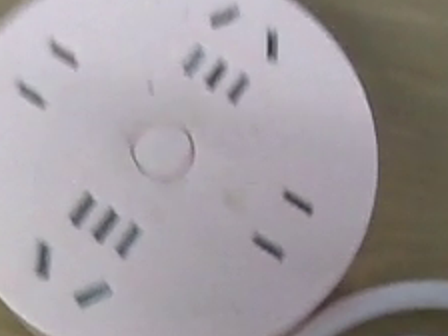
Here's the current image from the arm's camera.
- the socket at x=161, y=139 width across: 0.10m
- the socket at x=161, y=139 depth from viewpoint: 0.18m
